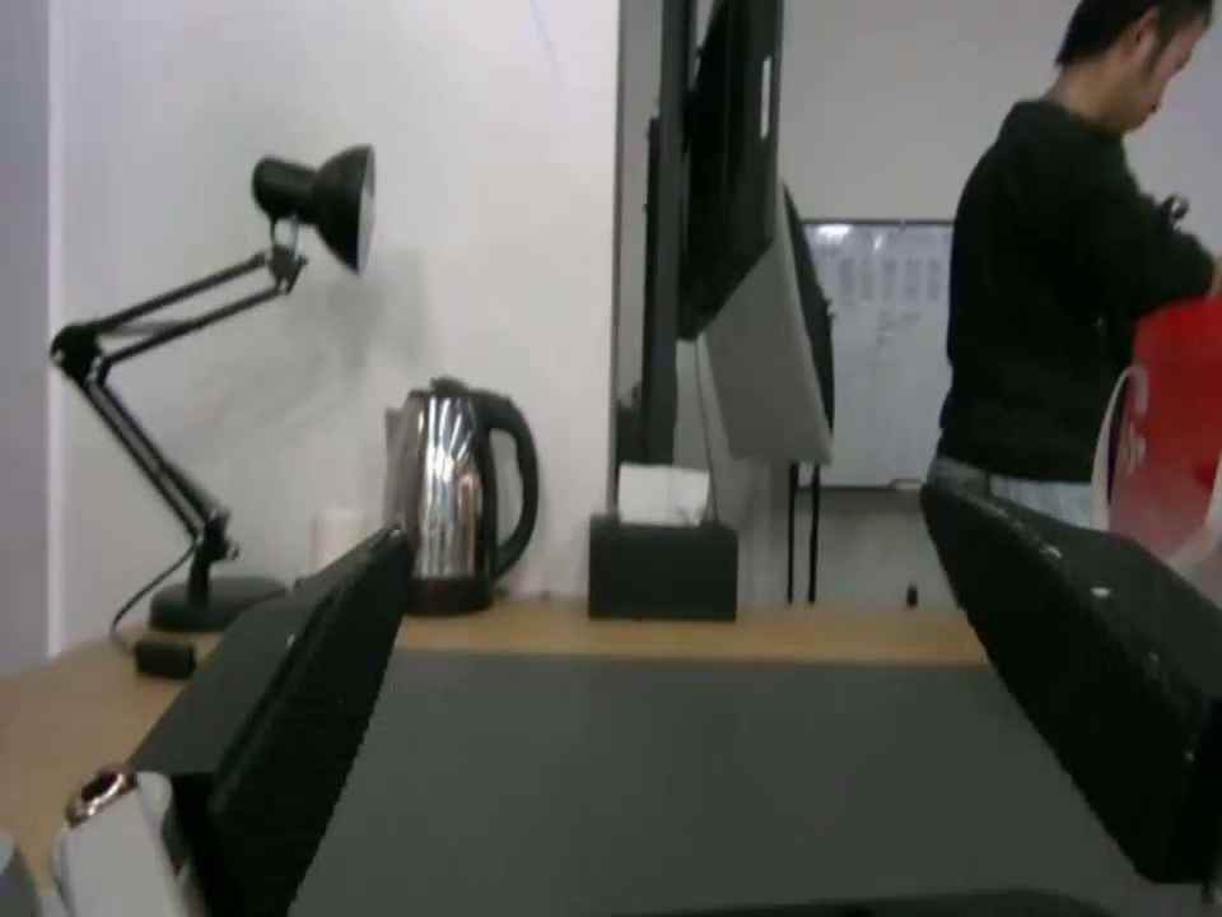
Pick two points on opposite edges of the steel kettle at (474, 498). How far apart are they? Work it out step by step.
Actual span ≈ 19.8 cm
Opposite edges: (385, 494), (538, 501)
Span in the image = √((538 - 385)² + (501 - 494)²) = 153 px
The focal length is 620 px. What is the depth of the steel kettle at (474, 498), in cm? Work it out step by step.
Distance = focal length × actual span / span in the image = 620 × 19.8 / 153 = 80.2 cm
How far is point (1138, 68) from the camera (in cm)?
115.6
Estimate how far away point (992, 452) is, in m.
1.235
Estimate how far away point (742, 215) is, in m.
0.869
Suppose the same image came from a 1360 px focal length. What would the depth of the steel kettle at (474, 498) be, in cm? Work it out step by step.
Distance = focal length × actual span / span in the image = 1360 × 19.8 / 153 = 176.0 cm
